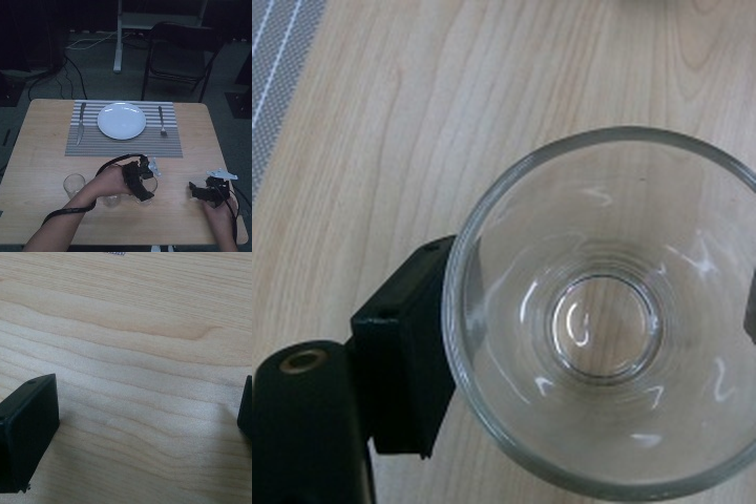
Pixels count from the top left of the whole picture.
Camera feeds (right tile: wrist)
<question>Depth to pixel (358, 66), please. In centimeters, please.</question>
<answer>Approximately 22.1 centimeters.</answer>
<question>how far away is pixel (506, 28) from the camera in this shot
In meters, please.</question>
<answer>I'd estimate 0.212 meters.</answer>
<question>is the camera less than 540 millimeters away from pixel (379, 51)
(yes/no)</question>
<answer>Yes.</answer>
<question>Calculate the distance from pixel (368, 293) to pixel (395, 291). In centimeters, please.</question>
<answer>approx 12.2 centimeters</answer>
